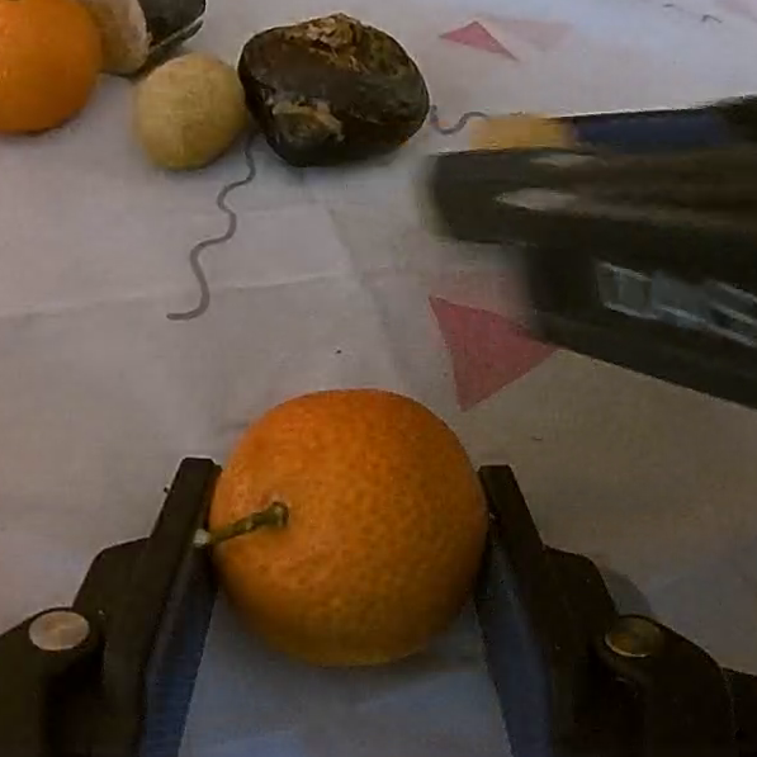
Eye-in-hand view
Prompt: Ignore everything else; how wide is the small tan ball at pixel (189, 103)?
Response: 1.0 inches

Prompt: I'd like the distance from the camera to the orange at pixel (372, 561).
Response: 3.6 inches

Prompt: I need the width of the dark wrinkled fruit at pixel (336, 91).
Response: 1.7 inches

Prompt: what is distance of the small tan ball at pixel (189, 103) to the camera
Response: 6.7 inches

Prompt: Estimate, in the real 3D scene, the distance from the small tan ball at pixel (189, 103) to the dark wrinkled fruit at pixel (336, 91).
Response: 1.3 inches

